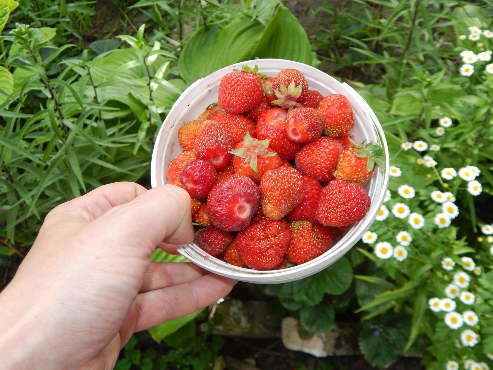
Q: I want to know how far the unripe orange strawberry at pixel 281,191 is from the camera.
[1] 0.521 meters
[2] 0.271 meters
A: 2
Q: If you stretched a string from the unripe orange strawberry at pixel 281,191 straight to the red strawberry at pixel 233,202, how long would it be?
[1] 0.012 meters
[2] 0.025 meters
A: 2
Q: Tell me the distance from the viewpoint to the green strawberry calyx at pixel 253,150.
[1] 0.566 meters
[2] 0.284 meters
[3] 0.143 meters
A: 2
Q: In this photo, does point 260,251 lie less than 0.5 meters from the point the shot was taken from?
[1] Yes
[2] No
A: 1
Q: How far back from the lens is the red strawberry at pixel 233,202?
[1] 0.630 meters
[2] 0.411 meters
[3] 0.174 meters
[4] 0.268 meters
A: 4
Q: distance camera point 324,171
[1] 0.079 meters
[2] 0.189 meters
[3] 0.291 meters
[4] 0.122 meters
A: 3
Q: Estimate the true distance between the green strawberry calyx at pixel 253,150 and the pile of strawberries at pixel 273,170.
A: 0.016 meters
